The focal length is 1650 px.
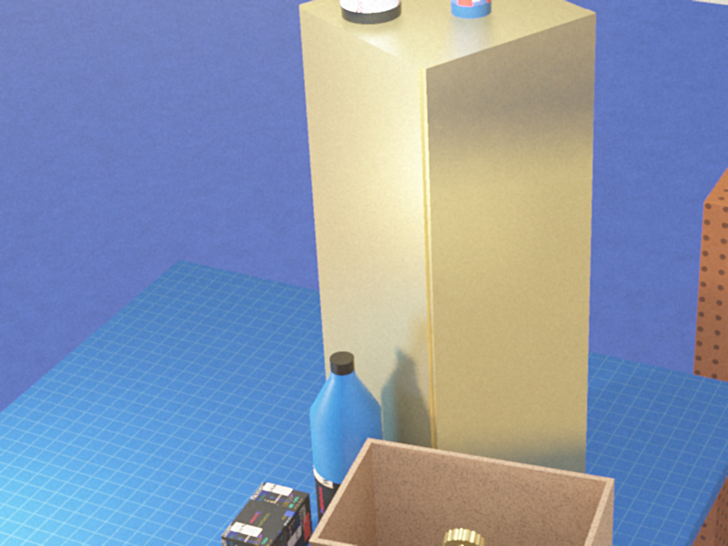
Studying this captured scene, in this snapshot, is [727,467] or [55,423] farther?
[55,423]

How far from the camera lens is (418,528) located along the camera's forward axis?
6.657 feet

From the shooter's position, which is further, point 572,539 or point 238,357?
point 238,357

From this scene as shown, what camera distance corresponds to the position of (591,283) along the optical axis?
4.472 meters

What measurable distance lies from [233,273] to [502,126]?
103.4cm

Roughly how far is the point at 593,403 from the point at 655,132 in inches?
116.89

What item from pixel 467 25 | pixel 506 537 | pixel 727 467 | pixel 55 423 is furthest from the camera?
pixel 55 423

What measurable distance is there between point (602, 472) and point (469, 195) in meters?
0.589

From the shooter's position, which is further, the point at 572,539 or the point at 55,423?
the point at 55,423

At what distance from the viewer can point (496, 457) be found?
6.791 ft

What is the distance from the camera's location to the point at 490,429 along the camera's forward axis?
2043mm

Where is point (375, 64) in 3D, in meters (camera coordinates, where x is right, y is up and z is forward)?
(0.013, 0.230, 1.824)

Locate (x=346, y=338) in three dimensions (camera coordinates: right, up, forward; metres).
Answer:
(-0.023, -0.083, 2.098)

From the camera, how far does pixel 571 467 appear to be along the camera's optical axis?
216.5 centimetres

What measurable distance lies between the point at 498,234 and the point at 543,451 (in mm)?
351

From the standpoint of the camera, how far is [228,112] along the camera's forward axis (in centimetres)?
554.8

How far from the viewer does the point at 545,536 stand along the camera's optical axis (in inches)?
77.51

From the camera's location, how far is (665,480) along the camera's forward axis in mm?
2254

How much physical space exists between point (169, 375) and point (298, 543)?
0.488 m

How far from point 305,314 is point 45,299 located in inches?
79.57

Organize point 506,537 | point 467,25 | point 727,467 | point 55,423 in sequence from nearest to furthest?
point 467,25 < point 506,537 < point 727,467 < point 55,423

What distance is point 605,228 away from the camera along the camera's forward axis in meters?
4.730

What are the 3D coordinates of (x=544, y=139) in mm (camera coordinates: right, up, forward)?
(207, 153, 1896)
